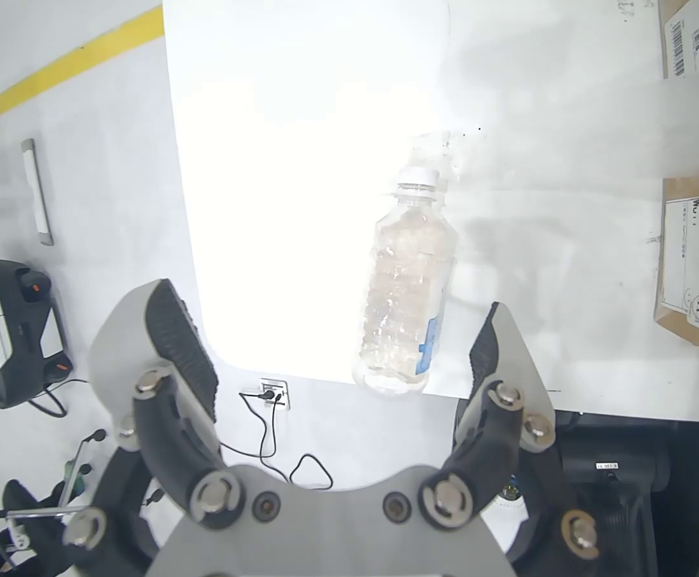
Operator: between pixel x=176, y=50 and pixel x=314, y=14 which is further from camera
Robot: pixel x=176, y=50
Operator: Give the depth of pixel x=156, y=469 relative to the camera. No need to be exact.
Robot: Somewhere near 7 centimeters.
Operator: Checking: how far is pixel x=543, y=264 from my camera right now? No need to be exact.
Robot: Approximately 25 centimeters.
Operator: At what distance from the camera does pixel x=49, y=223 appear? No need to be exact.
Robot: 131 centimeters or so.
